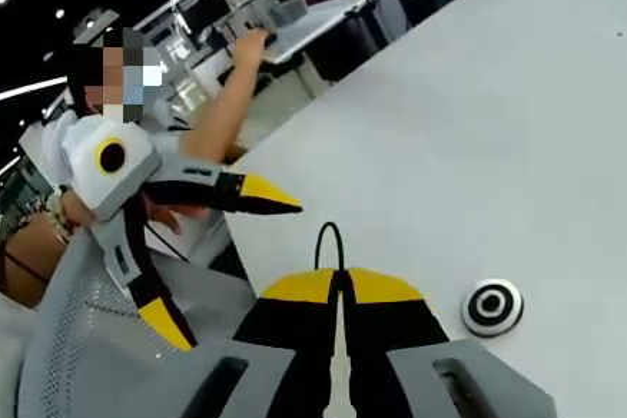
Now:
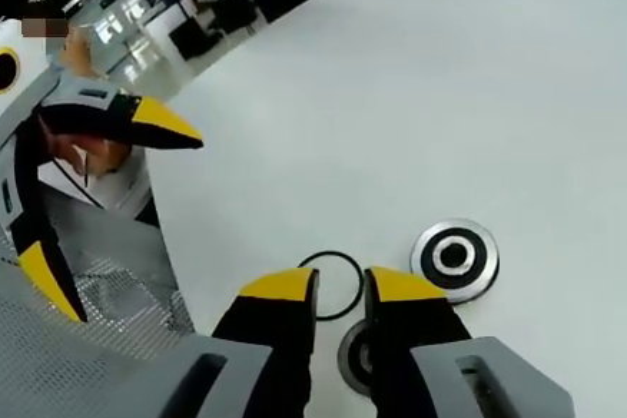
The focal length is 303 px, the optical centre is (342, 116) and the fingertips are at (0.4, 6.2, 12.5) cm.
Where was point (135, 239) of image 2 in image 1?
[229, 291]
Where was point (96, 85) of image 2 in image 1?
[199, 164]
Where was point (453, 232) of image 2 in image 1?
[490, 287]
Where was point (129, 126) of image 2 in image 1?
[236, 199]
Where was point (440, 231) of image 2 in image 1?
[481, 286]
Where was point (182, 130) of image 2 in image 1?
[285, 200]
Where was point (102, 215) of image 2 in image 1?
[191, 268]
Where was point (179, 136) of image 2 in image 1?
[282, 205]
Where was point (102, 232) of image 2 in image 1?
[199, 286]
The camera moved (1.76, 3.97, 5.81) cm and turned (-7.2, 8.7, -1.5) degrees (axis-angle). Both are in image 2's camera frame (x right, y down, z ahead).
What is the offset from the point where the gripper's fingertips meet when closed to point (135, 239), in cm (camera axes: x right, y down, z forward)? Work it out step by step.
Match in image 1: (229, 291)
Lens distortion: too large to triangulate
Depth ≈ 20.9 cm
Right of the camera ≈ -18.6 cm
Down from the camera ≈ 11.0 cm
Offset = (right, down, depth) − fingertips = (-18.6, 11.0, 20.9) − (0.4, 6.2, 12.5) = (-19.0, 4.8, 8.4) cm
Would the fingertips close on that exact spot? no
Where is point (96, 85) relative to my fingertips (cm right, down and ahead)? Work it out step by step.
Match in image 1: (199, 164)
Lens distortion: too large to triangulate
Depth ≈ 15.6 cm
Right of the camera ≈ -16.8 cm
Down from the camera ≈ -2.2 cm
Offset = (right, down, depth) − fingertips = (-16.8, -2.2, 15.6) − (0.4, 6.2, 12.5) = (-17.2, -8.4, 3.1) cm
Would the fingertips close on that exact spot? no
